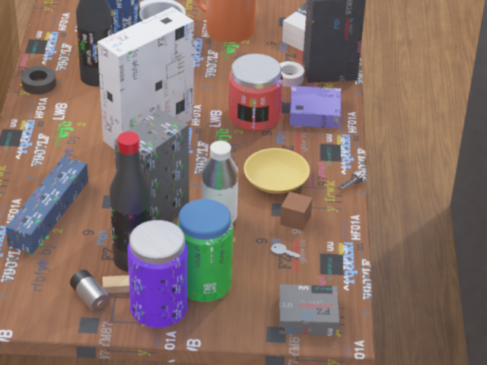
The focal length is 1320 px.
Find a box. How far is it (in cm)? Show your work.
Location: (315, 106)
Opposite edges: (291, 105), (339, 108)
Size in the image = √((339 − 291)² + (108 − 105)²) = 48 px
Actual size ≈ 8.2 cm
Depth = focal length × actual size / size in the image = 1320 × 8.2 / 48 = 225.5 cm
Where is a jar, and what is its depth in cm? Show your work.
Location: (157, 274)
Opposite edges: (157, 220), (157, 327)
Size in the image = 327 − 220 = 107 px
Actual size ≈ 15.4 cm
Depth = focal length × actual size / size in the image = 1320 × 15.4 / 107 = 190.0 cm
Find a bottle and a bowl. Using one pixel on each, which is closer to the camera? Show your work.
Bottle: pixel (128, 198), depth ≈ 185.9 cm
Bowl: pixel (276, 170), depth ≈ 213.2 cm
Depths: 185.9 < 213.2
Closer: bottle
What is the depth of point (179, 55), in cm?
212.5
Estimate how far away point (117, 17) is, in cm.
232.2
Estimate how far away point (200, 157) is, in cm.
216.0
